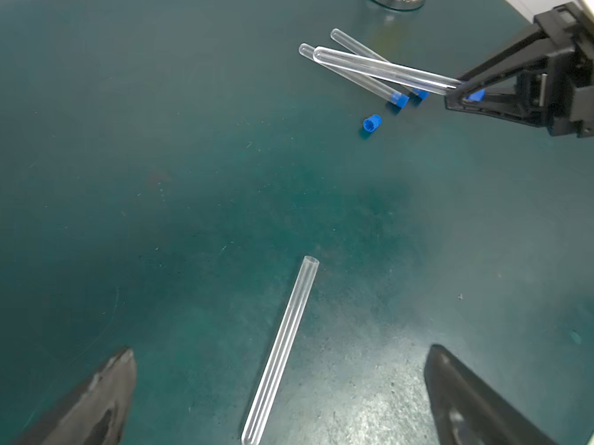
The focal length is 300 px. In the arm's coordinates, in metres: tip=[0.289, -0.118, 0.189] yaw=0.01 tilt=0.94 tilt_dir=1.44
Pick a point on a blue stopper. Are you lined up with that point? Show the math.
Blue stopper: pixel (374, 121)
Spot straight below the gripper: (239, 358)
Error right in the image ≈ 0.153 m
Error up in the image ≈ 0.247 m
Image right, in the arm's axes = (cos(yaw), sin(yaw)) = (cos(0.01), sin(0.01)) = (1.000, 0.010)
Image up, in the arm's axes = (-sin(yaw), cos(yaw)) = (-0.010, 1.000)
Move = error right × image right + error up × image up = 0.153 × (1.000, 0.010) + 0.247 × (-0.010, 1.000) = (0.151, 0.249) m
Goal = tip + move = (0.289, -0.118) + (0.151, 0.249) = (0.440, 0.131) m
Distance to move = √(0.151² + 0.249²) = 0.291 m
Lined up (within 0.02 m)? 0.291 ≥ 0.02, so no
